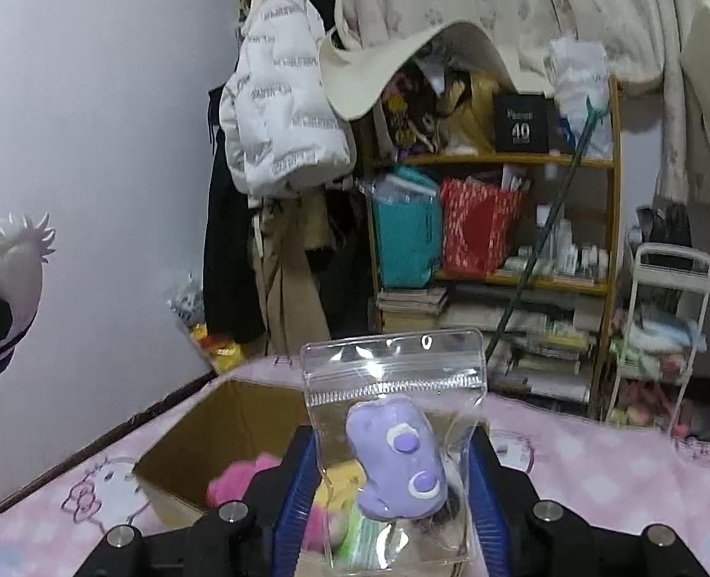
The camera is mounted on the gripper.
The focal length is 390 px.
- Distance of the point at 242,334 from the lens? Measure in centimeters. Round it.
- About 118 centimeters.
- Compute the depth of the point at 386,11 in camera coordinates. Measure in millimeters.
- About 1106 millimeters.
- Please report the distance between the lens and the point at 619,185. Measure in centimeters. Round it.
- About 75 centimeters.
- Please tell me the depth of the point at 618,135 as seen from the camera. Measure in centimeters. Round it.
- About 72 centimeters.
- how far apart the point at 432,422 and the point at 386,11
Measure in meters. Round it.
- About 1.42 meters.
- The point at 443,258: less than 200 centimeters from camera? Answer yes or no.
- Yes.
